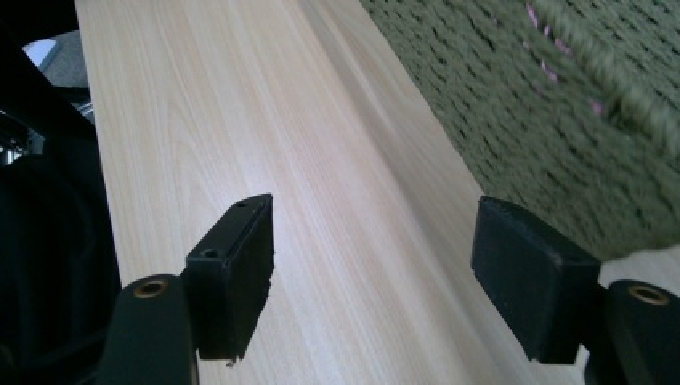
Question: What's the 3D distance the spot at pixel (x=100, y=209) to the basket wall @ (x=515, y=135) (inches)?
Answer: approx. 14.8 in

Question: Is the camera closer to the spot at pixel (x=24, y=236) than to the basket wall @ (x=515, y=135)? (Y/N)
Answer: N

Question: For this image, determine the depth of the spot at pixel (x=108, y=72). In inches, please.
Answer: approx. 12.2 in

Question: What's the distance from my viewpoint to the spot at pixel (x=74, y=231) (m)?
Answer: approx. 0.330 m

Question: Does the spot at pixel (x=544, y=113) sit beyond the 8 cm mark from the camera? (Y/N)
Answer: Y

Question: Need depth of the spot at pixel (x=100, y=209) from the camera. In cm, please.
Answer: approx. 34.8 cm

